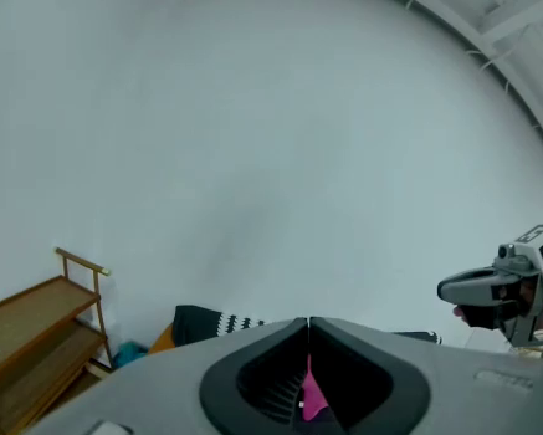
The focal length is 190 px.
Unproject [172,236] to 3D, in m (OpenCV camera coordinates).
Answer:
(-0.429, 0.079, 0.796)

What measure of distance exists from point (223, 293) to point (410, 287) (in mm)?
932

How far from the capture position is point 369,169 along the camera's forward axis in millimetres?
740

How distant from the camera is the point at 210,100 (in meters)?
0.75

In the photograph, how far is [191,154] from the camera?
768 mm

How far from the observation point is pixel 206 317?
777mm

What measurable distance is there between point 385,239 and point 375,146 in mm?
436

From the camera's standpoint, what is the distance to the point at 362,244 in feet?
2.51

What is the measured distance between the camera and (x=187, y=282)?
0.81 m

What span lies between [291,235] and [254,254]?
0.17 meters

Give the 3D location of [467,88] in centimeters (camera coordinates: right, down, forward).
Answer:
(117.5, -86.6, 65.4)

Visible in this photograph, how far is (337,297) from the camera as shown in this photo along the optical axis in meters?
0.79

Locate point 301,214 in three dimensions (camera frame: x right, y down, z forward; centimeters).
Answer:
(12.1, -1.3, 76.8)

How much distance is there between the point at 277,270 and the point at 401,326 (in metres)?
0.78

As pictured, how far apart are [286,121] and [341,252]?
2.005ft

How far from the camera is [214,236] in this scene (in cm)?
79.0

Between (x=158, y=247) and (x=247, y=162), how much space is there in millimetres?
537

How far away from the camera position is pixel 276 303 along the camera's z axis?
2.631 ft
